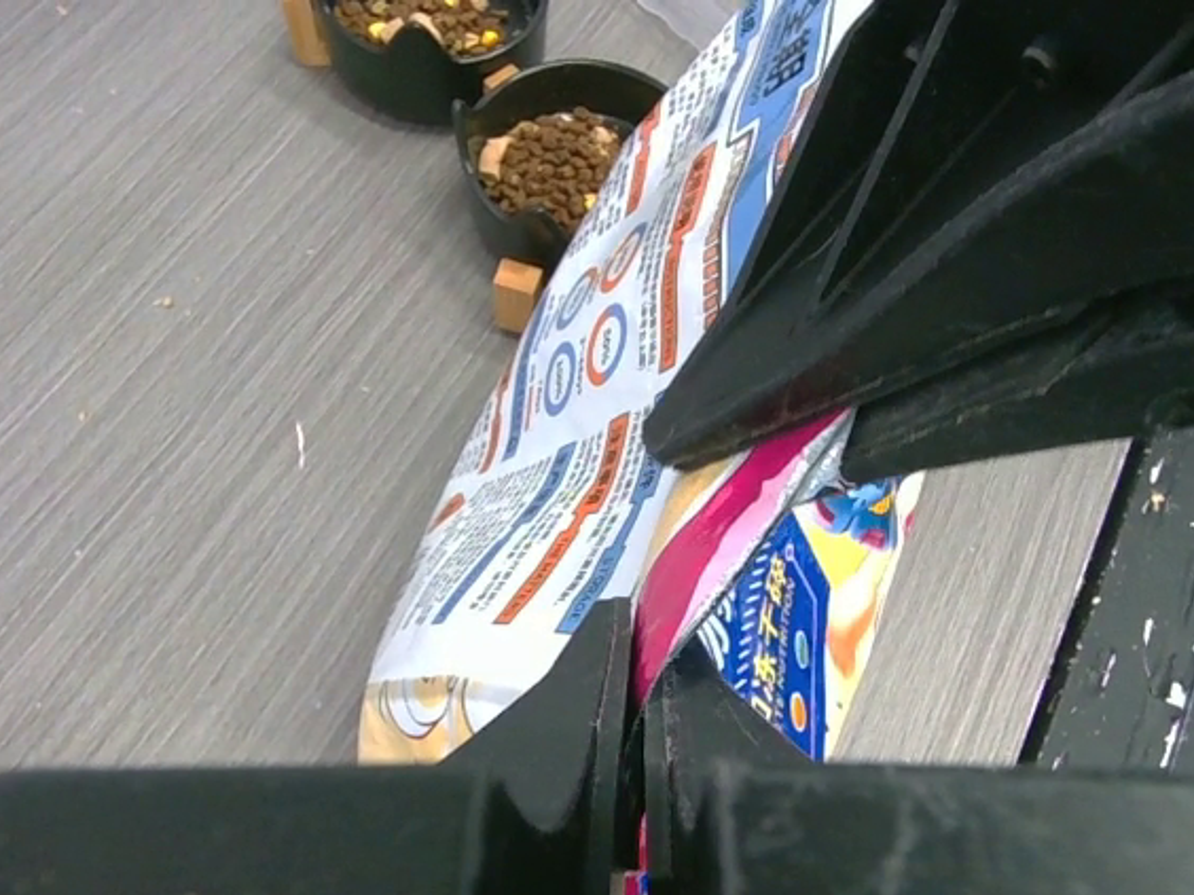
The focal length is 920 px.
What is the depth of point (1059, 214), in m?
0.093
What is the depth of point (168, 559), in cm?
41.6
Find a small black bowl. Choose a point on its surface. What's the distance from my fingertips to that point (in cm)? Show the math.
Where the fingertips would meet: pixel (628, 623), depth: about 14.9 cm
Small black bowl: pixel (407, 79), depth: about 49.8 cm
Ahead = object depth - fingertip depth = 49.8 - 14.9 = 34.9 cm
Right of the fingertips: about -12.8 cm
Down from the fingertips: about -25.4 cm
Total distance = sqrt(ahead^2 + right^2 + down^2) = sqrt(34.9^2 + (-12.8)^2 + (-25.4)^2) = 45.0 cm
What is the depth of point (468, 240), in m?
0.501
